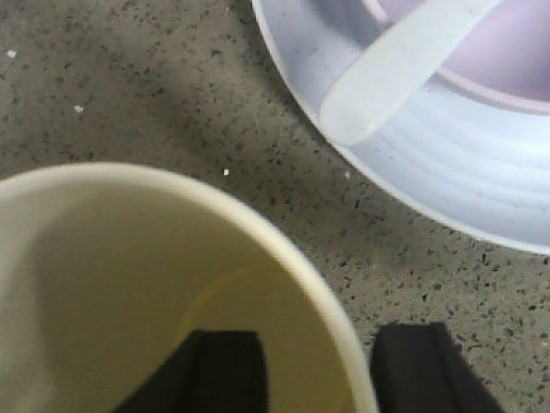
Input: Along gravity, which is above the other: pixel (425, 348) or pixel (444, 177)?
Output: Pixel (425, 348) is higher.
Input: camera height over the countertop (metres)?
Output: The camera is at 0.230 metres.
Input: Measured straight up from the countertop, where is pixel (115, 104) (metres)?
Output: Its height is 0.000 metres.
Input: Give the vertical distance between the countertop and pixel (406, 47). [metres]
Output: It's 0.074 metres up.
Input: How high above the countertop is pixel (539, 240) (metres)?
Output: It's 0.028 metres up.
